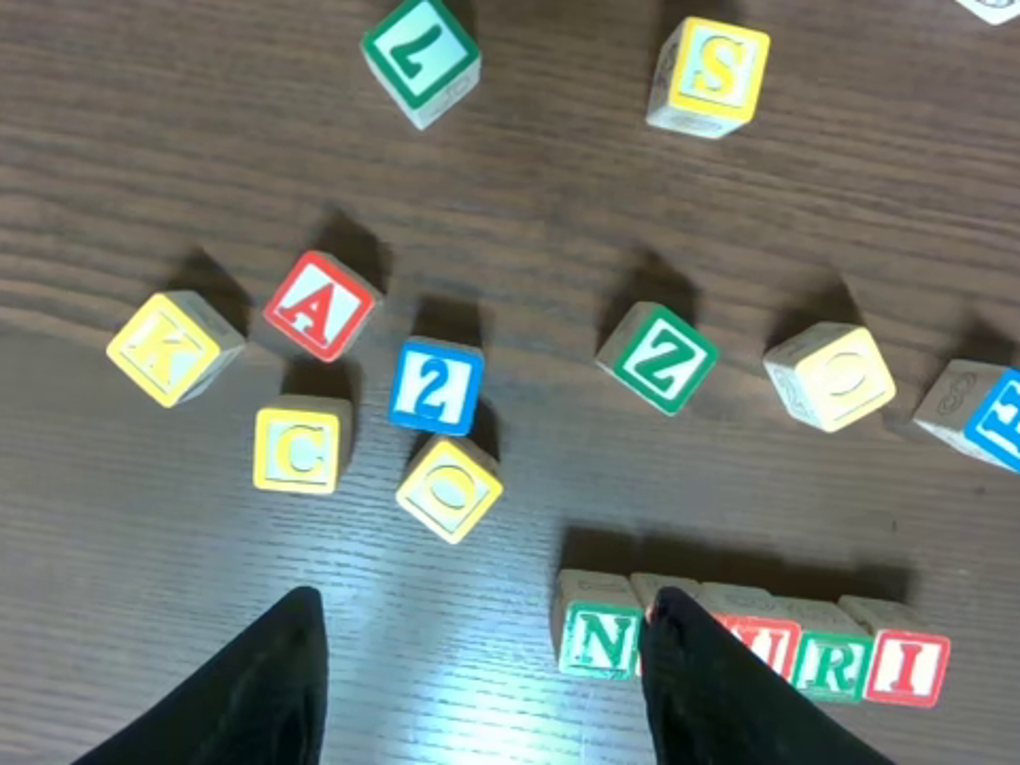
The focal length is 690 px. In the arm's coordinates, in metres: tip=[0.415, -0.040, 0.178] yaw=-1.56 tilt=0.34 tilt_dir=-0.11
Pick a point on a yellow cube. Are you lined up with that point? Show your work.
Yellow cube: at (453, 487)
Spot straight below the gripper: (458, 427)
Offset right in the picture: about -0.001 m
Offset up in the picture: about -0.022 m
Picture right, in the arm's axes = (cos(yaw), sin(yaw)) = (cos(-1.56), sin(-1.56)) = (0.011, -1.000)
Picture up, in the arm's axes = (-sin(yaw), cos(yaw)) = (1.000, 0.011)
Move = offset right * picture right + offset up * picture up = -0.001 * (0.011, -1.000) + (-0.022) * (1.000, 0.011) = (-0.022, 0.001) m
Goal = tip + move = (0.415, -0.040) + (-0.022, 0.001) = (0.393, -0.039) m
Length of the move = sqrt((-0.022)^2 + 0.001^2) = 0.022 m
Lined up (within 0.02 m)? 0.022 >= 0.02, so no
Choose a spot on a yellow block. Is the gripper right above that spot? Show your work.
Yellow block: at (296, 453)
Spot straight below the gripper: (458, 427)
Offset right in the picture: about -0.058 m
Offset up in the picture: about -0.010 m
Picture right, in the arm's axes = (cos(yaw), sin(yaw)) = (cos(-1.56), sin(-1.56)) = (0.011, -1.000)
Picture up, in the arm's axes = (-sin(yaw), cos(yaw)) = (1.000, 0.011)
Move = offset right * picture right + offset up * picture up = -0.058 * (0.011, -1.000) + (-0.010) * (1.000, 0.011) = (-0.011, 0.058) m
Goal = tip + move = (0.415, -0.040) + (-0.011, 0.058) = (0.404, 0.018) m
Length of the move = sqrt((-0.011)^2 + 0.058^2) = 0.059 m
Lined up (within 0.02 m)? 0.059 >= 0.02, so no
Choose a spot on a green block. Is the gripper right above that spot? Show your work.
Green block: at (659, 358)
Spot straight below the gripper: (458, 427)
Offset right in the picture: about 0.071 m
Offset up in the picture: about 0.026 m
Picture right, in the arm's axes = (cos(yaw), sin(yaw)) = (cos(-1.56), sin(-1.56)) = (0.011, -1.000)
Picture up, in the arm's axes = (-sin(yaw), cos(yaw)) = (1.000, 0.011)
Move = offset right * picture right + offset up * picture up = 0.071 * (0.011, -1.000) + 0.026 * (1.000, 0.011) = (0.027, -0.071) m
Goal = tip + move = (0.415, -0.040) + (0.027, -0.071) = (0.442, -0.111) m
Length of the move = sqrt(0.027^2 + (-0.071)^2) = 0.076 m
Lined up (within 0.02 m)? 0.076 >= 0.02, so no
